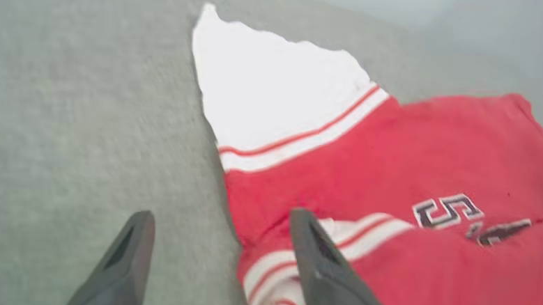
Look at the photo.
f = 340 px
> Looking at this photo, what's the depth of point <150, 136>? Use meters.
I'd estimate 0.184 m.
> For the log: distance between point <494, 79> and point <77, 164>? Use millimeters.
That's roughly 508 mm.
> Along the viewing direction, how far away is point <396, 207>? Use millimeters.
I'd say 238 mm.
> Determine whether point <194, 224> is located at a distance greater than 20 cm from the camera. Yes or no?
no
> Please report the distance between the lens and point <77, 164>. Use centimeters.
Approximately 15.7 cm.
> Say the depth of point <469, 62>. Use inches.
Roughly 18.3 in.
